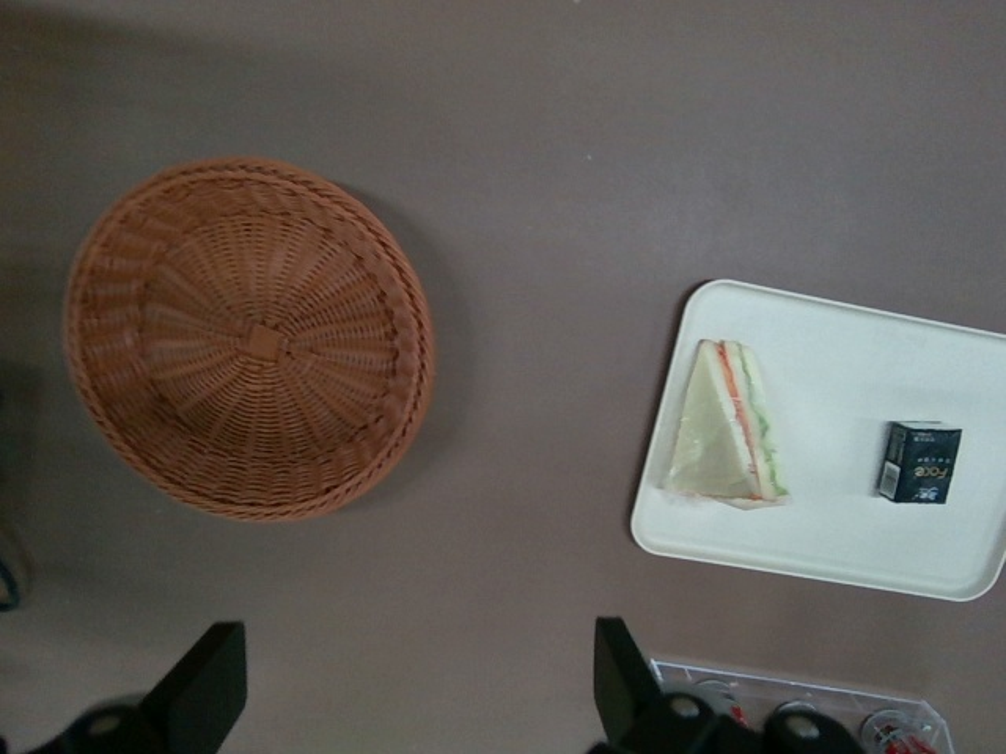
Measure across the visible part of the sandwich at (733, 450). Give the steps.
Actual size ≈ 12.8 cm
Opposite edges: (722, 500), (754, 362)
Apparent size = √((754 - 722)² + (500 - 362)²) = 142 px
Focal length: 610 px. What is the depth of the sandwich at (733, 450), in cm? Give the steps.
Distance = focal length × actual size / apparent size = 610 × 12.8 / 142 = 55.0 cm
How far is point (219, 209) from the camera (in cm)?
48.7
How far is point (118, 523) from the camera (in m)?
0.574
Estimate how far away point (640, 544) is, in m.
0.582
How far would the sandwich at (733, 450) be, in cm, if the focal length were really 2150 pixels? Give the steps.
Distance = focal length × actual size / apparent size = 2150 × 12.8 / 142 = 193.8 cm
